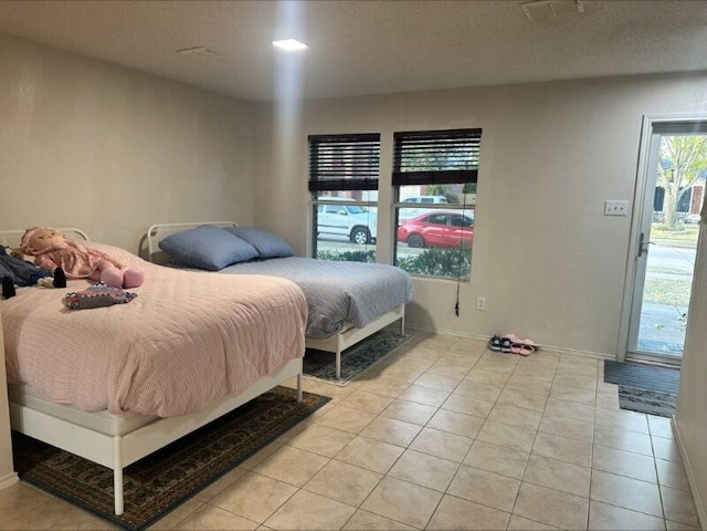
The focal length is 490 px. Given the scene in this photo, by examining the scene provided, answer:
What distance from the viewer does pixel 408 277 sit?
4223 millimetres

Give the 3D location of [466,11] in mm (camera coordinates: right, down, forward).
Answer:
(562, -1259, 2426)

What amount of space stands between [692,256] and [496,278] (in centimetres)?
145

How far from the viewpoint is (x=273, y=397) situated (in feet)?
10.0

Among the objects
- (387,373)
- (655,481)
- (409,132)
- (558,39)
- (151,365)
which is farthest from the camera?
(409,132)

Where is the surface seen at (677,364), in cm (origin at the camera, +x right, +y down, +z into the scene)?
(252, 77, 380)

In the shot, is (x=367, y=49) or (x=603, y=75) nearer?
(x=367, y=49)

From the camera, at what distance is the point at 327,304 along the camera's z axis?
328 cm

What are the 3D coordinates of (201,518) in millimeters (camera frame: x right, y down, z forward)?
(-598, 994, 1924)

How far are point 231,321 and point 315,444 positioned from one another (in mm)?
807

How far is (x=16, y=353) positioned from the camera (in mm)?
2072

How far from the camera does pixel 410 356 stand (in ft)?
12.8

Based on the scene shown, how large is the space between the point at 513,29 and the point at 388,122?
74.7 inches

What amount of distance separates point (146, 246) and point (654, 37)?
3815mm

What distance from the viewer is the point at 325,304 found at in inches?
129

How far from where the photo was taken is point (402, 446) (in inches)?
99.2

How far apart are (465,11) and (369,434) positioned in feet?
7.32

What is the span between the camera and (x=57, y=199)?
132 inches

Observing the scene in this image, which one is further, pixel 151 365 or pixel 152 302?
pixel 152 302

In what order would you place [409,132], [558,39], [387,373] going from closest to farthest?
[558,39] < [387,373] < [409,132]

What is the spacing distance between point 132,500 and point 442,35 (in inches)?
110

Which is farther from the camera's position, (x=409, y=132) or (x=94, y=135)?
(x=409, y=132)

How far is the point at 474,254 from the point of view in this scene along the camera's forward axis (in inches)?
170
